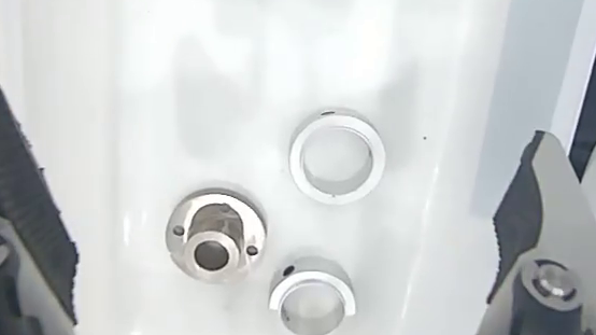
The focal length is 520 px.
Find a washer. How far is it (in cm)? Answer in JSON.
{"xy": [332, 123], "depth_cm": 26.0}
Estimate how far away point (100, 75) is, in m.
0.271
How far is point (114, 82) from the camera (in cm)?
27.2
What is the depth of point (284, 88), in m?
0.268
